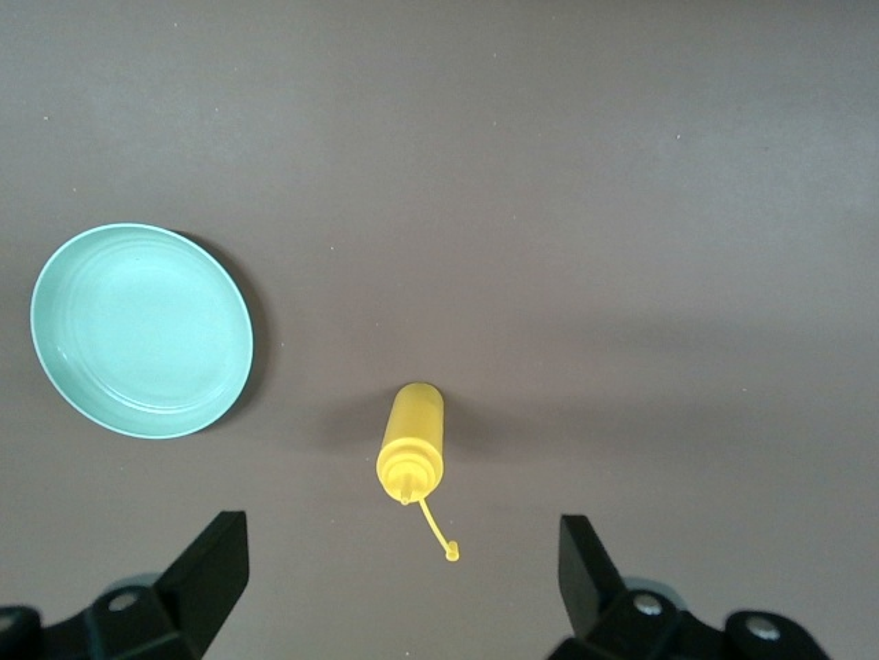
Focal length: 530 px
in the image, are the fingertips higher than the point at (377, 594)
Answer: Yes.
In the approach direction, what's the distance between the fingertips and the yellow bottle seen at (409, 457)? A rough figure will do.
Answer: The fingertips would draw even with the yellow bottle seen at (409, 457) after a forward move of 20 centimeters.
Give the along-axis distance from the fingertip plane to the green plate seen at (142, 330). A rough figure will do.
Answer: The approach-axis offset between the TCP and the green plate seen at (142, 330) is 34 centimeters.
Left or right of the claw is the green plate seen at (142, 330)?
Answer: Compared with the jaws, the green plate seen at (142, 330) is off to the left.
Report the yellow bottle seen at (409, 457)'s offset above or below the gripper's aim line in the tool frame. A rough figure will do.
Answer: For the arm to point straight at the yellow bottle seen at (409, 457), its up/down shift in gripper coordinates is 5 centimeters down.
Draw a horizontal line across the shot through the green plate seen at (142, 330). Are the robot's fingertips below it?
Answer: Yes.
